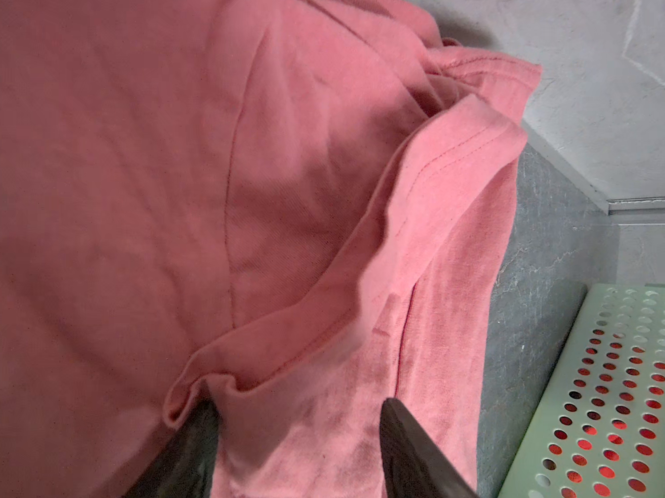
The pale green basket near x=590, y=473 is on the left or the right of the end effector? right
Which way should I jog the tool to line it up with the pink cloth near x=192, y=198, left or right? left
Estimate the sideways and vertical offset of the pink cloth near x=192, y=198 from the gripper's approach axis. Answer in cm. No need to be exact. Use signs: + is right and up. [-3, 6]
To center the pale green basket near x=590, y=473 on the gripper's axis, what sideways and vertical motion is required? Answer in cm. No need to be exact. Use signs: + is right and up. [22, -15]
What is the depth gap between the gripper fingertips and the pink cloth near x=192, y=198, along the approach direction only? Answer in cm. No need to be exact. 3
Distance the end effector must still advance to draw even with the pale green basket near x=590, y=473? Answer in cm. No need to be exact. 7
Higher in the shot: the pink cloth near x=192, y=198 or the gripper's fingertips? the pink cloth near x=192, y=198
